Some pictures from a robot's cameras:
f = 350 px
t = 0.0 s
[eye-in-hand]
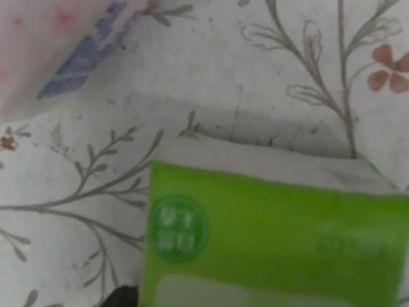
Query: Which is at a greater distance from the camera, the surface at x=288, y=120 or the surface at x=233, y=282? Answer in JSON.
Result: {"value": "surface at x=288, y=120"}
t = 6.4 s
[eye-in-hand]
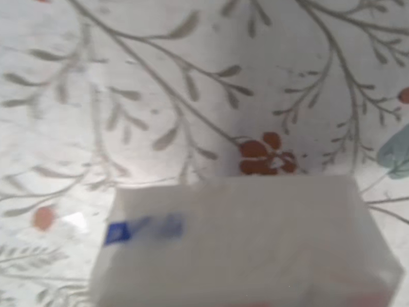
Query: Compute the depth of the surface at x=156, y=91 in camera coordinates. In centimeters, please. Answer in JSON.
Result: {"value_cm": 11.3}
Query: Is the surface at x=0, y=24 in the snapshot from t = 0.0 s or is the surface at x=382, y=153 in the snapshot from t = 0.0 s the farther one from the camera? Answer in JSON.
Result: {"value": "surface at x=382, y=153 in the snapshot from t = 0.0 s"}
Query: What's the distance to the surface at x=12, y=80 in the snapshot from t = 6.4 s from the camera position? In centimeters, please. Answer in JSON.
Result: {"value_cm": 11.5}
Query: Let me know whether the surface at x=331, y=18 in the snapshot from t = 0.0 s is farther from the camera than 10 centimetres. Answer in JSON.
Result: {"value": false}
